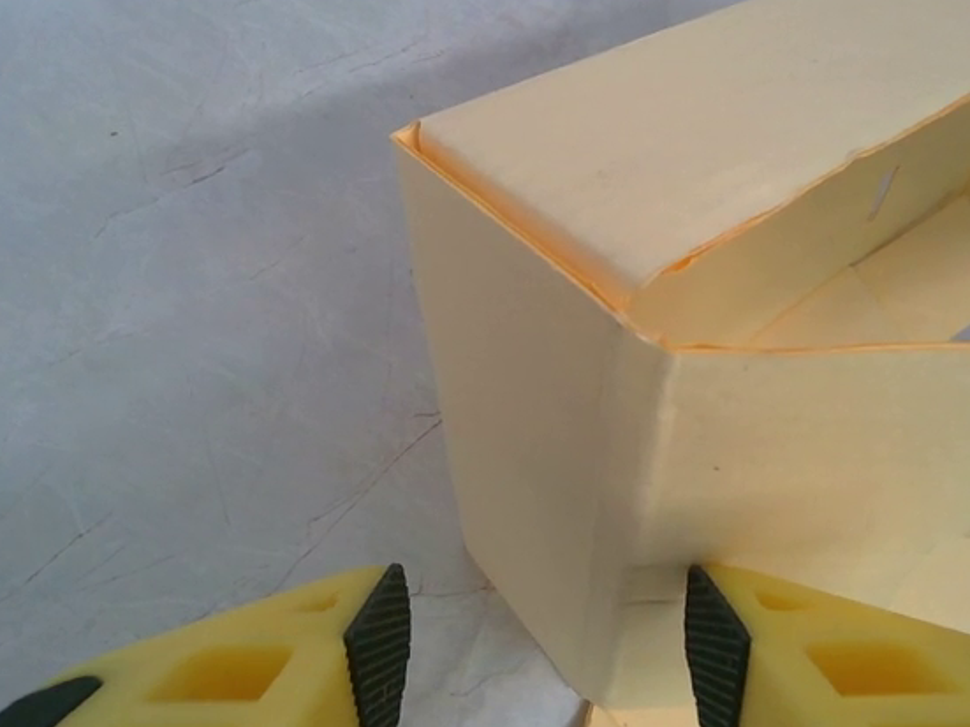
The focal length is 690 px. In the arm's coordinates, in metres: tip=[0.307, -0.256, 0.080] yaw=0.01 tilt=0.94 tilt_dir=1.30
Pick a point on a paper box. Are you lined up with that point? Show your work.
Paper box: at (705, 247)
Going straight down, the gripper lands at: (442, 625)
Offset right in the picture: about -0.001 m
Offset up in the picture: about 0.028 m
Picture right, in the arm's axes = (cos(yaw), sin(yaw)) = (cos(0.01), sin(0.01)) = (1.000, 0.010)
Picture up, in the arm's axes = (-sin(yaw), cos(yaw)) = (-0.010, 1.000)
Move = offset right * picture right + offset up * picture up = -0.001 * (1.000, 0.010) + 0.028 * (-0.010, 1.000) = (-0.001, 0.028) m
Goal = tip + move = (0.307, -0.256) + (-0.001, 0.028) = (0.306, -0.228) m
Distance to move = sqrt((-0.001)^2 + 0.028^2) = 0.028 m
Lined up (within 0.02 m)? 0.028 >= 0.02, so no
